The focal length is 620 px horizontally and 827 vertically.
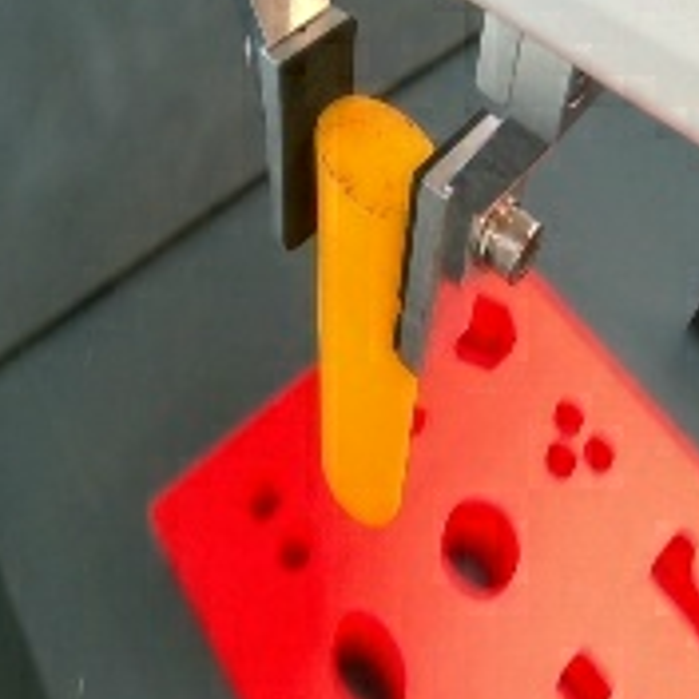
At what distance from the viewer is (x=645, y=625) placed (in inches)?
10.89

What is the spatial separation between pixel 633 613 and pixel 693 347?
0.184 m

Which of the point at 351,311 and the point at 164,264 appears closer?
the point at 351,311

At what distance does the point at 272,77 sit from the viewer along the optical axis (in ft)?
0.428

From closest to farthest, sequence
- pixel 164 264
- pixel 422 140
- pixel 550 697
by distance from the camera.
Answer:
1. pixel 422 140
2. pixel 550 697
3. pixel 164 264

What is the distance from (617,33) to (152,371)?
351 mm

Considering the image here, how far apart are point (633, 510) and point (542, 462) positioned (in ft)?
0.149

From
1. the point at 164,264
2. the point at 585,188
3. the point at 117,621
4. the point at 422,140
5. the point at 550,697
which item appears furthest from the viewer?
the point at 585,188

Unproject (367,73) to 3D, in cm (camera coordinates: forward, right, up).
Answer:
(48.1, 1.3, 15.6)

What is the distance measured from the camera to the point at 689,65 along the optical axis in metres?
0.067

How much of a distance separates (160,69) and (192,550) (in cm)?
24.9

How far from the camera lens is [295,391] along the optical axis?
324 millimetres

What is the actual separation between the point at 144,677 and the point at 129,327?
6.68 inches

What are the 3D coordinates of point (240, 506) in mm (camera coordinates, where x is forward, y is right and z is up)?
(295, -52, -57)

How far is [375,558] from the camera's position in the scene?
28.5 cm

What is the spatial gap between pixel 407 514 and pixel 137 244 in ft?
0.769

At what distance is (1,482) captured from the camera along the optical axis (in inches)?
13.66

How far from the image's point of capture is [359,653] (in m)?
0.293

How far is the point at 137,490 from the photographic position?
0.349 meters

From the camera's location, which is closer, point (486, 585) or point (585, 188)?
point (486, 585)

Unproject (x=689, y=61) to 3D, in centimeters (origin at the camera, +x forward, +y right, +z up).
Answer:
(6.6, 3.5, 2.2)

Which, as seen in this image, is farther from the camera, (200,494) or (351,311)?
(200,494)

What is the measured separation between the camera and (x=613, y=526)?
0.975 feet
